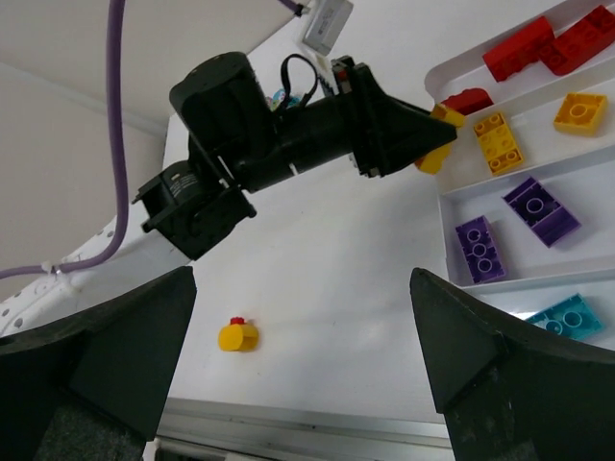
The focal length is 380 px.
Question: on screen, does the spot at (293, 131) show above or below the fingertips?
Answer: Above.

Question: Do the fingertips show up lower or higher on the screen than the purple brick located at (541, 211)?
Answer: Lower.

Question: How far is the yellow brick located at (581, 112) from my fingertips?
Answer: 34 centimeters.

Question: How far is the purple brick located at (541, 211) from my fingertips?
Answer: 26 centimeters.

